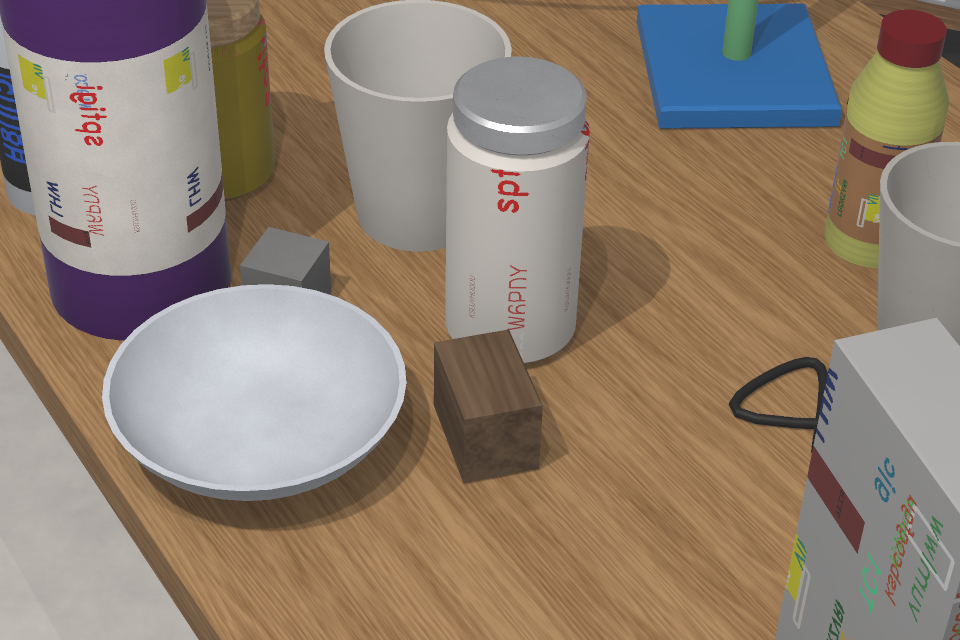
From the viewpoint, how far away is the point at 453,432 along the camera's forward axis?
0.79m

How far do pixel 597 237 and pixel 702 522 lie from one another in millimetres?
198

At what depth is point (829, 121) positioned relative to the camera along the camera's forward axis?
99.5cm

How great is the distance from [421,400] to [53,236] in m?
0.18

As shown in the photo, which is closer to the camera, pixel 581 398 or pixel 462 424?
pixel 462 424

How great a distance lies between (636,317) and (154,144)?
0.25m

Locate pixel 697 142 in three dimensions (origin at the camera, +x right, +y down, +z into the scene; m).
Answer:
(0.118, -0.097, 0.987)

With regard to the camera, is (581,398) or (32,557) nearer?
(581,398)

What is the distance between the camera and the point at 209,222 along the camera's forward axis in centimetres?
84.1

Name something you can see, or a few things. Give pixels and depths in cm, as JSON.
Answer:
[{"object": "bowl", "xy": [254, 391], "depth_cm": 82.5}, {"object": "block", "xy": [487, 405], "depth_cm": 76.8}]

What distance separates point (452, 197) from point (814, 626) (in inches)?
10.09

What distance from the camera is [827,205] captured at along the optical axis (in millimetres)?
946

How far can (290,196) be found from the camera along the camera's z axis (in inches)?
37.12

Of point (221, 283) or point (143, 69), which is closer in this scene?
point (143, 69)

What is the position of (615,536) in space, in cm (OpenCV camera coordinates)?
(5.7, 9.2, 76.8)

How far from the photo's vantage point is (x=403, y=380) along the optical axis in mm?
790

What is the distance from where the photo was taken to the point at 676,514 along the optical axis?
77.9cm

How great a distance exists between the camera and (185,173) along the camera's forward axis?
0.81 metres
